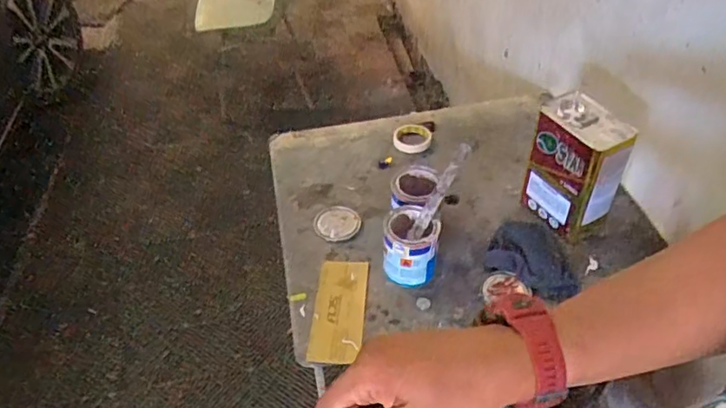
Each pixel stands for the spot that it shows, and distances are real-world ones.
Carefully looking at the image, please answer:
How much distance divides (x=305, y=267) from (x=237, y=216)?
3.205ft

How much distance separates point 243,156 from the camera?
7.109 feet

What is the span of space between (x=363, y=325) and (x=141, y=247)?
1291 millimetres

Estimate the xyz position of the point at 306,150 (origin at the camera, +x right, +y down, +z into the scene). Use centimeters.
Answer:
(-13.9, -13.0, 134.9)

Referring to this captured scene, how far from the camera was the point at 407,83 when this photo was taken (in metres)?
2.731

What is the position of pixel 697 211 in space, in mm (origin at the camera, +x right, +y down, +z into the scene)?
(630, 14, 1042)

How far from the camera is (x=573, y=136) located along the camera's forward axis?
999mm

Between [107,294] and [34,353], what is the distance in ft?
0.934

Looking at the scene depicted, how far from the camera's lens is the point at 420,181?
1.142 meters

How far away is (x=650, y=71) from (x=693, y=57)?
0.097 metres

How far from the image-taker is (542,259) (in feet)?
3.636

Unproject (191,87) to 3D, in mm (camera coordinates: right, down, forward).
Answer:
(-835, -568, 2693)

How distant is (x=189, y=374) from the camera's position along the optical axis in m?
1.671

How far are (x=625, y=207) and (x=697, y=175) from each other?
0.711ft

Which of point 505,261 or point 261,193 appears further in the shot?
point 261,193

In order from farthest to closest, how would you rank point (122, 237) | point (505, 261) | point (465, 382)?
1. point (122, 237)
2. point (505, 261)
3. point (465, 382)

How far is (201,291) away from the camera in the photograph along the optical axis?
189.5 centimetres

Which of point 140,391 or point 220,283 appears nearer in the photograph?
point 140,391

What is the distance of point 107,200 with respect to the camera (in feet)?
6.628

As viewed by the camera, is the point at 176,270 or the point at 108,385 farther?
the point at 176,270

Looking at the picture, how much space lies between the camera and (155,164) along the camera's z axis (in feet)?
6.777

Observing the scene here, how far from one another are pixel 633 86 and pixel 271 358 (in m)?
1.261

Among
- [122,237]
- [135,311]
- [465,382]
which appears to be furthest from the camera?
[122,237]
